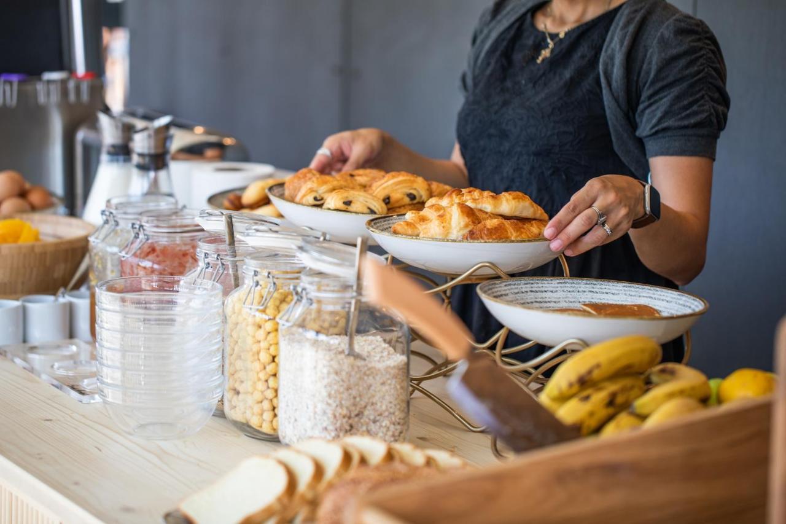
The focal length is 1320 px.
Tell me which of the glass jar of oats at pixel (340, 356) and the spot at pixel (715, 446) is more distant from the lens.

The glass jar of oats at pixel (340, 356).

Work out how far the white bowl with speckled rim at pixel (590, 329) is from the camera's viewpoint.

About 123.1 centimetres.

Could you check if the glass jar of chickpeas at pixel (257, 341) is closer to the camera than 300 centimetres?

Yep.

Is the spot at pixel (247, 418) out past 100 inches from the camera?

Nope.

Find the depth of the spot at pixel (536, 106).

About 190.3 centimetres.

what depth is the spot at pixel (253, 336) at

About 135.7 centimetres.

